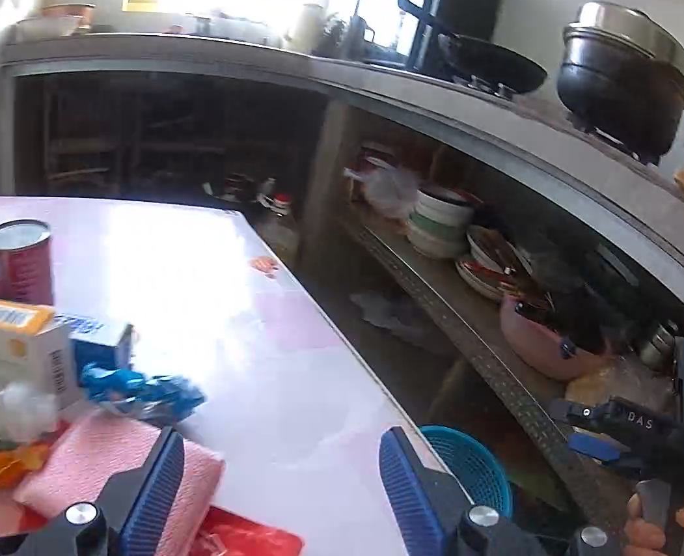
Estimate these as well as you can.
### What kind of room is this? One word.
Kitchen

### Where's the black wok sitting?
The wok is on a stove on the raised counter.

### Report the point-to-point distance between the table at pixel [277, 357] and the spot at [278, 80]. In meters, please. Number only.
1.066

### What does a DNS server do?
It translates domain names into IP addresses.

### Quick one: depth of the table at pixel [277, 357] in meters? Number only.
0.351

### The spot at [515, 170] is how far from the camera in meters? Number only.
0.607

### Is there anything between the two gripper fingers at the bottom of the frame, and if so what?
Nothing, it's open

